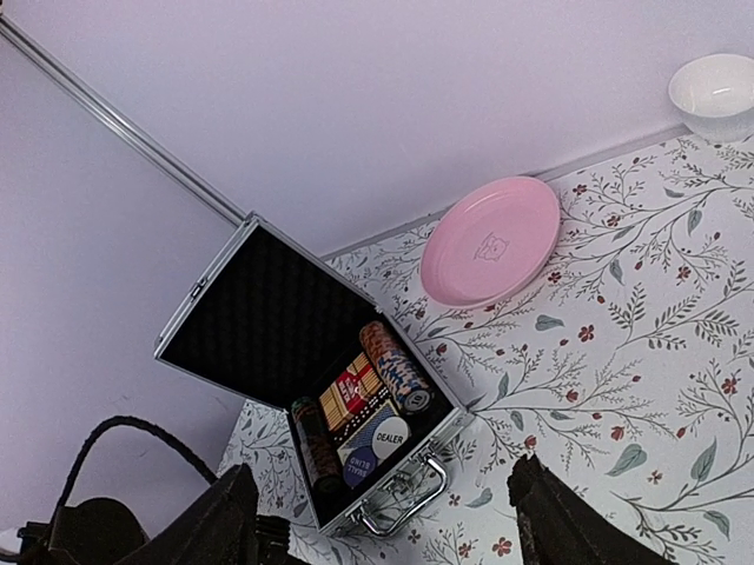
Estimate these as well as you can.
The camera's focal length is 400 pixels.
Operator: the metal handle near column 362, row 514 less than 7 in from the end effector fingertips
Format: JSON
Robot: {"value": false}
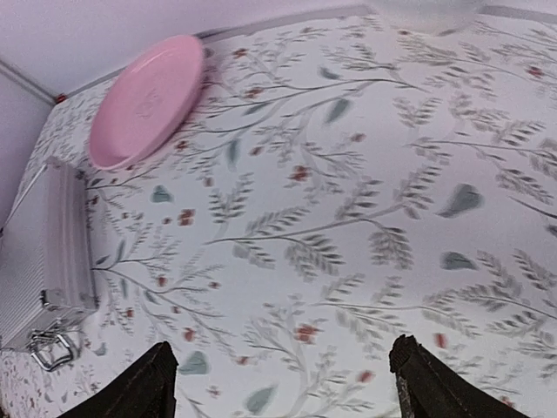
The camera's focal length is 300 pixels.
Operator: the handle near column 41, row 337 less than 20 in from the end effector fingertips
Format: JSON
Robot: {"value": true}
